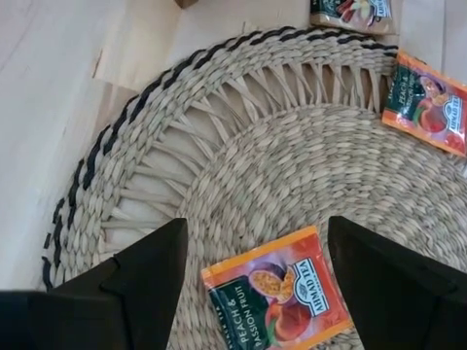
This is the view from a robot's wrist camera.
Question: How far are the pincers' tips from the red-orange sachet? A rough figure will do. Tell me briefly.
Answer: Estimated at 9 centimeters.

